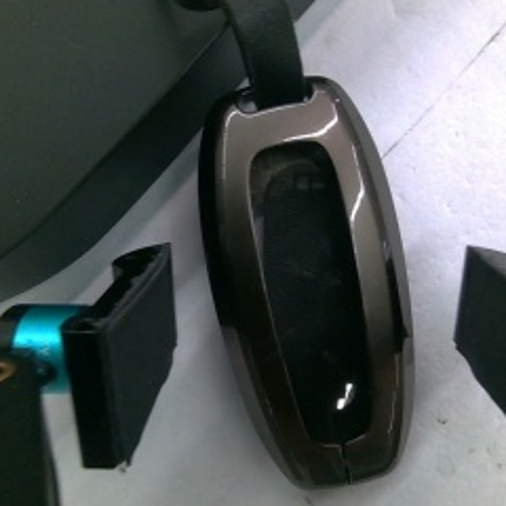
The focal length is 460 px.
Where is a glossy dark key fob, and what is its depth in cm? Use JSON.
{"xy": [298, 216], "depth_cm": 8.6}
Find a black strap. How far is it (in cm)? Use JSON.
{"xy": [260, 22], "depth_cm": 8.4}
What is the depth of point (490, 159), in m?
0.115
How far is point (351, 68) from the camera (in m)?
0.117
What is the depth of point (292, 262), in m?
0.084
